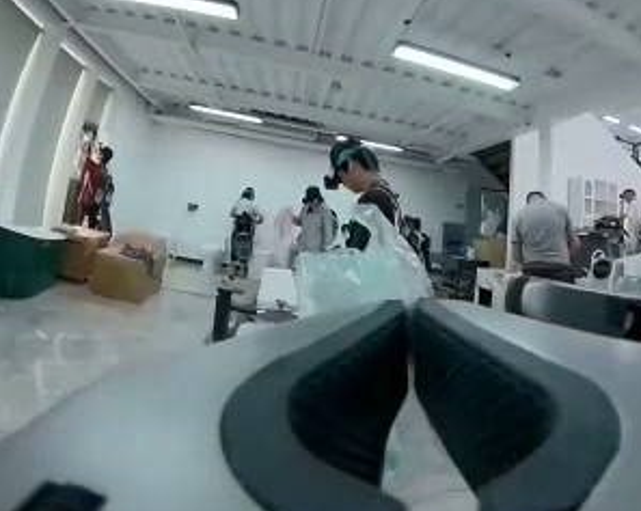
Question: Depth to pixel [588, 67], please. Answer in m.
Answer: 2.05

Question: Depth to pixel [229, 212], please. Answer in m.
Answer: 5.49

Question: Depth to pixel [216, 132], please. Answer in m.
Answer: 5.21

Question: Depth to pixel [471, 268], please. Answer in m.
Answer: 4.23

